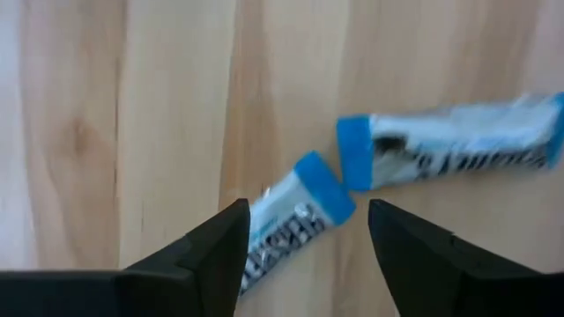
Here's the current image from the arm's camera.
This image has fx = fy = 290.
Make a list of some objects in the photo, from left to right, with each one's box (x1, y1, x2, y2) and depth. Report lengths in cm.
blue and white packet: [240, 151, 356, 296], 12.5 cm
blue and white packet: [337, 92, 564, 191], 11.5 cm

